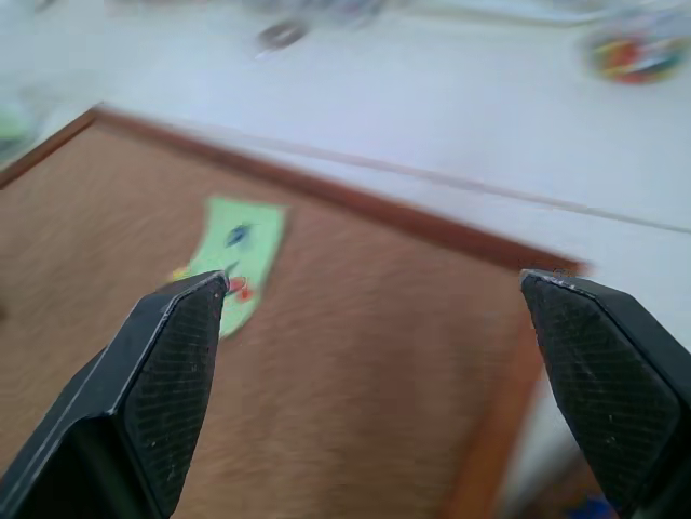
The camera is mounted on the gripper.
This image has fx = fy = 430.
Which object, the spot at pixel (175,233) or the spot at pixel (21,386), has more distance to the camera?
The spot at pixel (175,233) is more distant.
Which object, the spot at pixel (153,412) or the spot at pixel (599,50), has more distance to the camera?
The spot at pixel (599,50) is more distant.
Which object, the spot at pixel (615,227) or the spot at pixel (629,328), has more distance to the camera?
The spot at pixel (615,227) is more distant.
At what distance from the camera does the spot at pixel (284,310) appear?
Close to 22.0cm.
